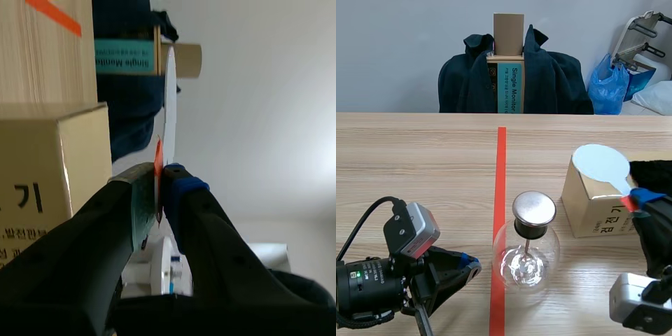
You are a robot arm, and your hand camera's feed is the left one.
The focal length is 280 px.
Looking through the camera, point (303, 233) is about 8 feet away.
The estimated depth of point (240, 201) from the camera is 8 feet.
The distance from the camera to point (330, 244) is 8 feet.
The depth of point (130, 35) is 2 feet.
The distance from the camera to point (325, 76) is 4 feet.
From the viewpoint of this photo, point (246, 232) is 9 feet away.
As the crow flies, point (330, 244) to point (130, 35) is 9 feet.
